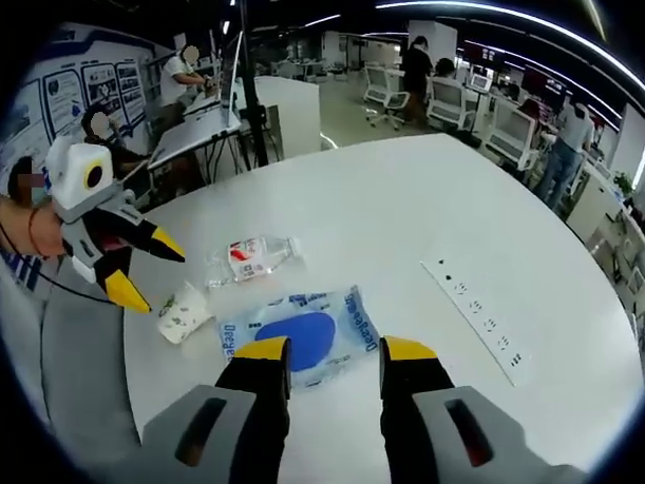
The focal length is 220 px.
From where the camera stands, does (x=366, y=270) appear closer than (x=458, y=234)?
Yes

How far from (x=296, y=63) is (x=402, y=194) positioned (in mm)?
5472

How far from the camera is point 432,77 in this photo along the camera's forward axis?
179.7cm

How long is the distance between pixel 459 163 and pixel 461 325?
56.4 centimetres

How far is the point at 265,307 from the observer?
0.313m

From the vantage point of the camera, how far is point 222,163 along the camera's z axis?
172.3cm

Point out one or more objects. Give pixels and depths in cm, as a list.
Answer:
- packet (298,332): 28.1 cm
- power strip (477,314): 28.1 cm
- cup (184,314): 25.3 cm

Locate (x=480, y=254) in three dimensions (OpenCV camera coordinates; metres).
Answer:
(0.312, 0.027, 0.360)

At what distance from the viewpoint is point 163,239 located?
0.199 metres

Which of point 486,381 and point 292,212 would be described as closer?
point 486,381

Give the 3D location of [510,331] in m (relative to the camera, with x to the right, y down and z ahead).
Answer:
(0.310, 0.153, 0.249)

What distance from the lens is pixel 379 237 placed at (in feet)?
1.321

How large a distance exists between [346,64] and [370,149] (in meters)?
5.417

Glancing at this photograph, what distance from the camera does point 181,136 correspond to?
49.6cm

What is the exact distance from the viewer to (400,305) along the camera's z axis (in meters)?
0.311

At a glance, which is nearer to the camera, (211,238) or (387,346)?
(387,346)

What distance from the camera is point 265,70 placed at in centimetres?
390.4

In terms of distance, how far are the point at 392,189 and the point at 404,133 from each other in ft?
8.920
